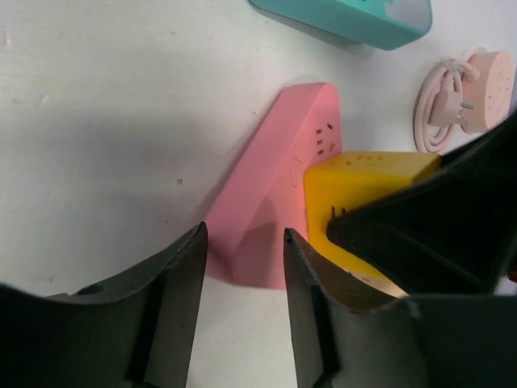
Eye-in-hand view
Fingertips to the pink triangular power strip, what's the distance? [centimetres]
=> 1.8 cm
